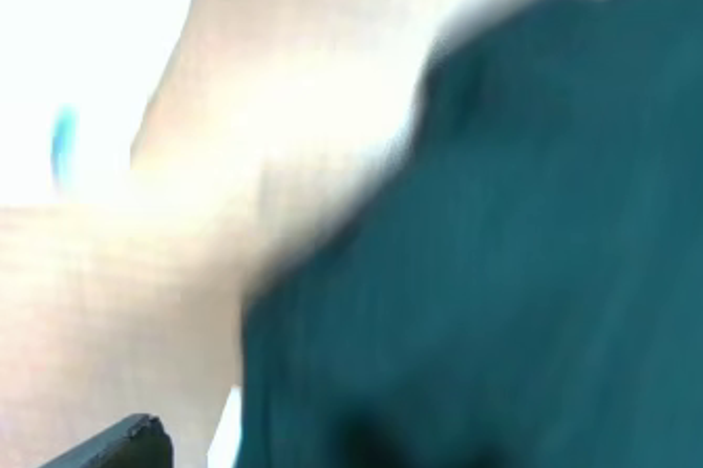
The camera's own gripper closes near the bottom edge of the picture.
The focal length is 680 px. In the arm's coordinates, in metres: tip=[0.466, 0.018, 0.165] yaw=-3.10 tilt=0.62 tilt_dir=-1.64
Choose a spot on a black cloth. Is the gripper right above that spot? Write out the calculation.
Black cloth: pixel (689, 246)
Where the gripper would land: (412, 370)
Error right in the image ≈ 0.112 m
Error up in the image ≈ 0.050 m
Image right, in the arm's axes = (cos(yaw), sin(yaw)) = (cos(-3.10), sin(-3.10)) = (-0.999, -0.042)
Image up, in the arm's axes = (-sin(yaw), cos(yaw)) = (0.042, -0.999)
Move = error right × image right + error up × image up = 0.112 × (-0.999, -0.042) + 0.050 × (0.042, -0.999) = (-0.110, -0.055) m
New position = tip + move = (0.466, 0.018) + (-0.110, -0.055) = (0.356, -0.037) m
Distance to move = √((-0.110)² + (-0.055)²) = 0.123 m
Lined up (within 0.02 m)? 0.123 ≥ 0.02, so no
